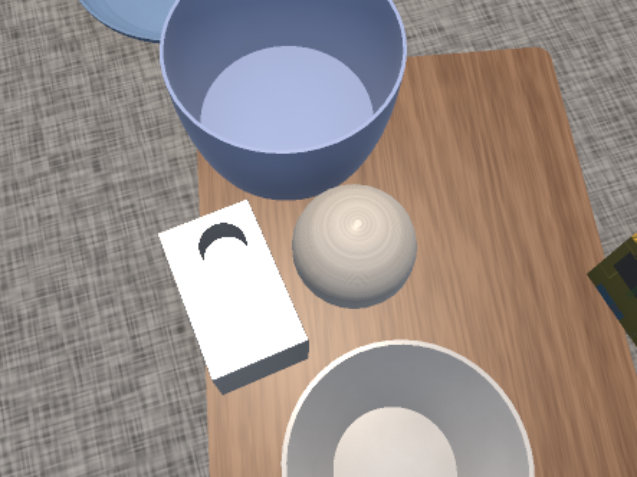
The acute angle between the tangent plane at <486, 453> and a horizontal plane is 65 degrees.
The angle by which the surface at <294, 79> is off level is 0 degrees.
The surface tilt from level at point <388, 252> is 38 degrees.
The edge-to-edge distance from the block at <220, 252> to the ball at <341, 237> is 1.1 cm.
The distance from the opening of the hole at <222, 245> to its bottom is 2.3 cm.
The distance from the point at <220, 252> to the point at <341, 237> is 8.3 cm.
